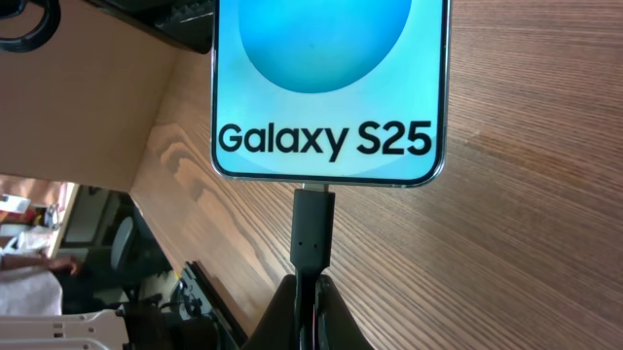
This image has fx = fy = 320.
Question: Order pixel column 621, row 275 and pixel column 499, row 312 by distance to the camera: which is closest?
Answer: pixel column 621, row 275

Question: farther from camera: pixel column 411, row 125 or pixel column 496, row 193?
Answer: pixel column 496, row 193

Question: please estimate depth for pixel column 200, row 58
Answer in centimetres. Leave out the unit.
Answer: 68.1

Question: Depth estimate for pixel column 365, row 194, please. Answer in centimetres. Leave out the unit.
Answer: 35.2

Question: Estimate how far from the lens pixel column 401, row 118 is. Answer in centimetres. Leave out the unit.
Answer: 8.2

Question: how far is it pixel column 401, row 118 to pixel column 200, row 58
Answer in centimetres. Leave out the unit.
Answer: 69.4

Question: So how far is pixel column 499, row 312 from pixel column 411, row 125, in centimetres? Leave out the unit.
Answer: 24.6

